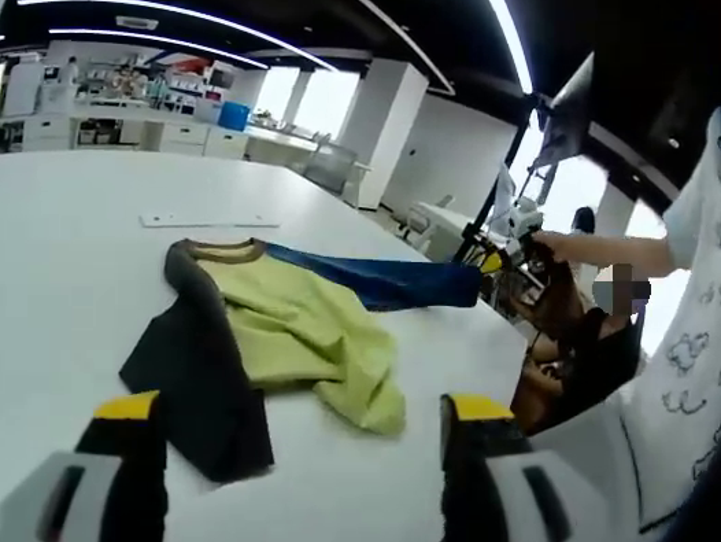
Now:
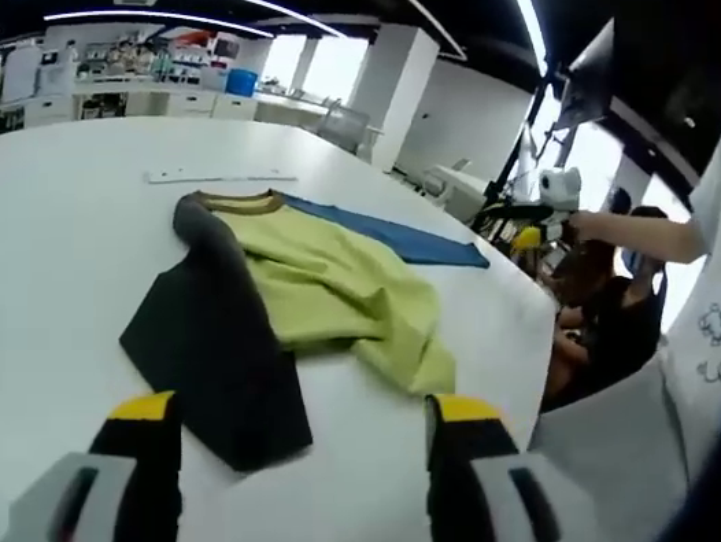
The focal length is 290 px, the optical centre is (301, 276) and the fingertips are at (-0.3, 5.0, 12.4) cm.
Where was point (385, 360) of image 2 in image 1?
[341, 400]
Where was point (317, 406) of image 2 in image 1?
[280, 435]
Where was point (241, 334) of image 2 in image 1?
[219, 373]
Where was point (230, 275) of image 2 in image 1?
[211, 321]
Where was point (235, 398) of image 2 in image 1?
[212, 424]
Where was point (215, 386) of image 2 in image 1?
[197, 413]
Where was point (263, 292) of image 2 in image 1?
[239, 338]
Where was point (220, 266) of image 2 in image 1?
[202, 314]
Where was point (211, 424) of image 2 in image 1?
[192, 441]
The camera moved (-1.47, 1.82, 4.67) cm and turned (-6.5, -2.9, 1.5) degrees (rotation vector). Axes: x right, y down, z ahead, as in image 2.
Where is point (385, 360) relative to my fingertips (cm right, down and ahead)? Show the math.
Same point in image 1: (341, 400)
Lens distortion: too large to triangulate
Estimated depth ≈ 22.7 cm
Right of the camera ≈ 7.0 cm
Down from the camera ≈ 6.9 cm
From the fingertips = (right, down, depth) - fingertips = (7.0, 6.9, 22.7) - (-0.3, 5.0, 12.4) = (7.3, 1.9, 10.3) cm
Between the fingers? no
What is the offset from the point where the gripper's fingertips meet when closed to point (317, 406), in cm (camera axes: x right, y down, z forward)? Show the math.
Same point in image 1: (280, 435)
Lens distortion: too large to triangulate
Estimated depth ≈ 19.5 cm
Right of the camera ≈ 1.2 cm
Down from the camera ≈ 9.4 cm
From the fingertips = (right, down, depth) - fingertips = (1.2, 9.4, 19.5) - (-0.3, 5.0, 12.4) = (1.5, 4.4, 7.1) cm
Between the fingers? no
